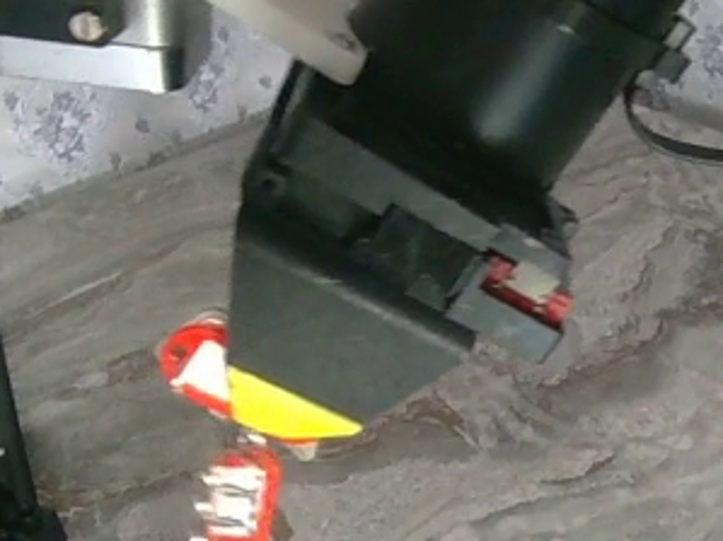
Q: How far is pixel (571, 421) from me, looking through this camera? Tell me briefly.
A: The estimated depth of pixel (571, 421) from the camera is 46 cm.
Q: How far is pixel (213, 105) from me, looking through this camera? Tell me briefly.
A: The estimated depth of pixel (213, 105) from the camera is 80 cm.
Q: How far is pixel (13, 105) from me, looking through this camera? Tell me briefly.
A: The estimated depth of pixel (13, 105) from the camera is 70 cm.
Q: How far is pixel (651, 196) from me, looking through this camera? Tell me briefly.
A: The estimated depth of pixel (651, 196) from the camera is 64 cm.
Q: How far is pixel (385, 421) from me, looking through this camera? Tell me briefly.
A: The estimated depth of pixel (385, 421) from the camera is 47 cm.
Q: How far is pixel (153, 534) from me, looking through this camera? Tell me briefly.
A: The estimated depth of pixel (153, 534) from the camera is 42 cm.
